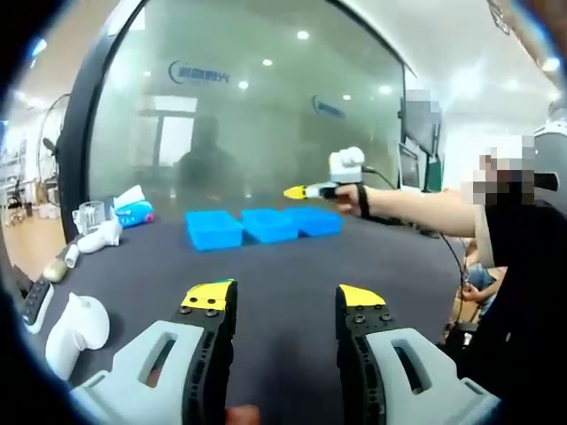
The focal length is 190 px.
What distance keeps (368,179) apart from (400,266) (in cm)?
82.4

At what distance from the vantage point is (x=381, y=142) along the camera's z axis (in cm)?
114.8

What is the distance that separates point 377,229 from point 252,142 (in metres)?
0.594

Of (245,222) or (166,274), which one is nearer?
(166,274)

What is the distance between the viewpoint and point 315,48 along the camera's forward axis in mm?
717

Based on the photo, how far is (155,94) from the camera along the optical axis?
0.434m

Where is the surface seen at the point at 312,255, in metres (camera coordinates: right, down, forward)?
(0.052, 0.112, 0.417)

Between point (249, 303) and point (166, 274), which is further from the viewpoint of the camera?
point (166, 274)

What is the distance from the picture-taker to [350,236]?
57.5 centimetres

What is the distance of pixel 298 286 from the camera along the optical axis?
0.291m

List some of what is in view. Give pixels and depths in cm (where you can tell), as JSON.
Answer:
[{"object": "glass wall", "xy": [266, 106]}, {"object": "tabletop", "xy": [292, 274], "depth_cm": 32.8}]

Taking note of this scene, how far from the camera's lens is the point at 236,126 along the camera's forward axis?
0.632m

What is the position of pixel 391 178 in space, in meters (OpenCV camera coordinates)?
(0.793, -0.219, 1.308)

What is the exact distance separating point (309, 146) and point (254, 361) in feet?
2.703

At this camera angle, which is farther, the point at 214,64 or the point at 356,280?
the point at 214,64

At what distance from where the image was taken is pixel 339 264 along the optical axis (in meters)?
0.382

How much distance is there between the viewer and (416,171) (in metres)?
0.947

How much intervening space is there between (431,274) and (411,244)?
213mm
